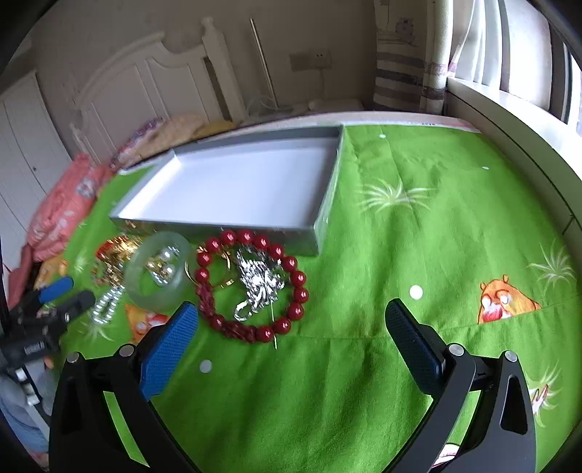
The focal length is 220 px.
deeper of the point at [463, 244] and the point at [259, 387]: The point at [463, 244]
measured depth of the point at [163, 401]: 4.3 inches
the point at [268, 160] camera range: 10.8 inches
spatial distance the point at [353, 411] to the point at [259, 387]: 2.2 inches
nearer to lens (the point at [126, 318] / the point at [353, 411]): The point at [353, 411]
